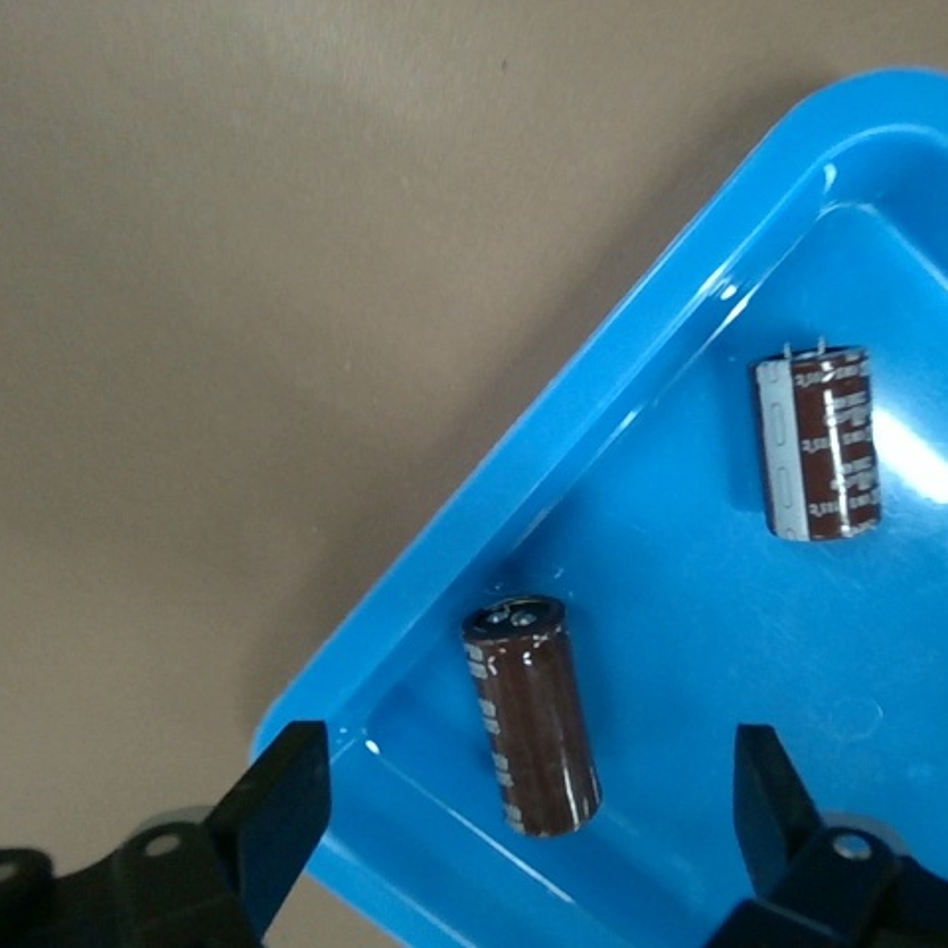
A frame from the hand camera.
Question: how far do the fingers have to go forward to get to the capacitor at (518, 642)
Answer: approximately 4 centimeters

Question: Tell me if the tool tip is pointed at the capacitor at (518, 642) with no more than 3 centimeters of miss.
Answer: yep

